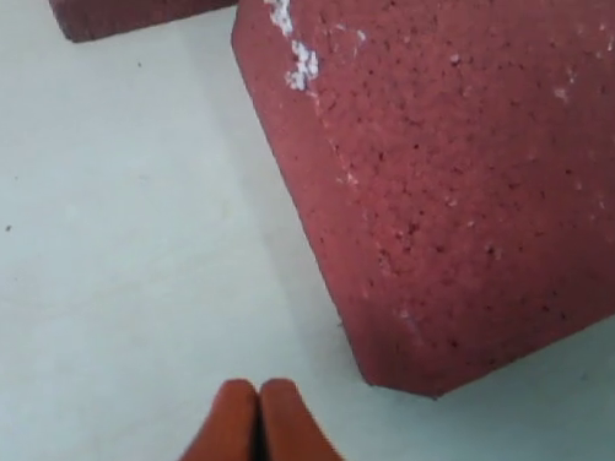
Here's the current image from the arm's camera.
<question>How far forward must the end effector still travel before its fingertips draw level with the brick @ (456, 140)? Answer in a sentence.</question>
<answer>Along the tool axis, the brick @ (456, 140) sits beyond the tool tip by 2.4 in.</answer>
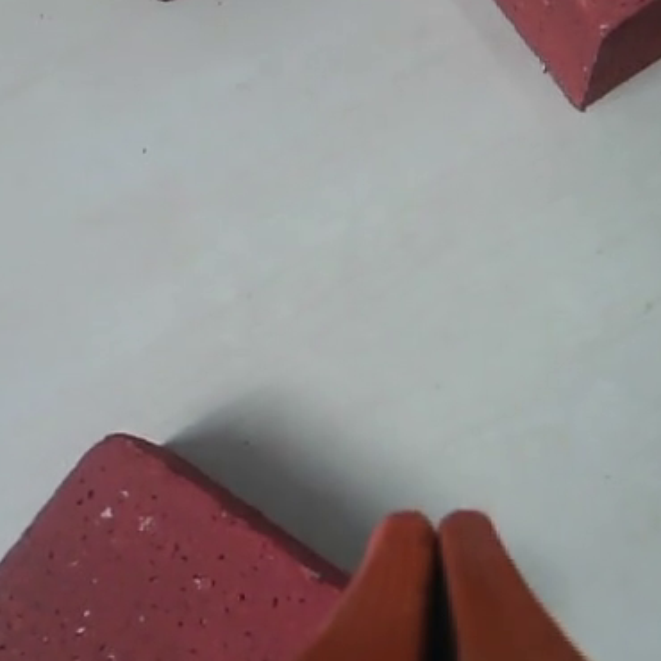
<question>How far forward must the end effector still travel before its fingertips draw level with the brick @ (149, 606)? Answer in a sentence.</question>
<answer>Along the tool axis, the brick @ (149, 606) sits beyond the tool tip by 4.0 in.</answer>
